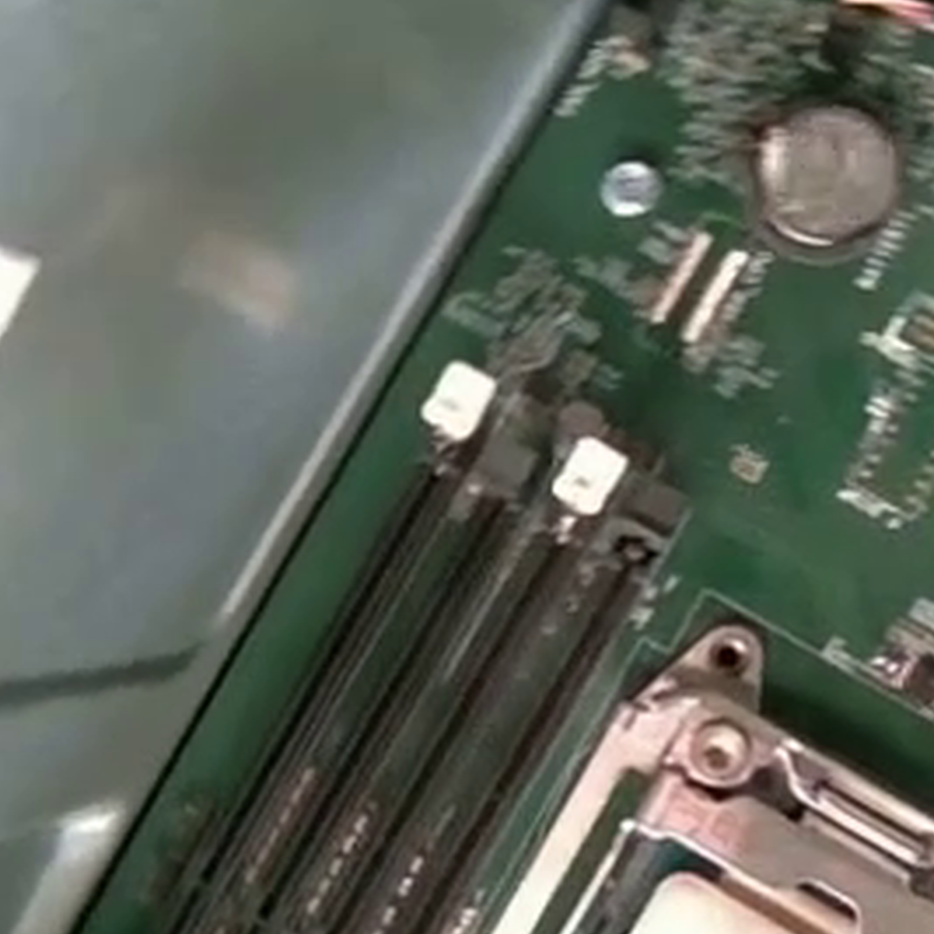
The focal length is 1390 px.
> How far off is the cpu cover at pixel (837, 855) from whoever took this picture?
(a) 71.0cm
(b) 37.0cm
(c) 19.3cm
c
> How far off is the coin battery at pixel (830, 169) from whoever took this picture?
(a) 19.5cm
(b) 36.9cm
a
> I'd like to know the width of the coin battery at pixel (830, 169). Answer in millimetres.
20mm
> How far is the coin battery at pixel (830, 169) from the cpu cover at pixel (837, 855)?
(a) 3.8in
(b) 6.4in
a
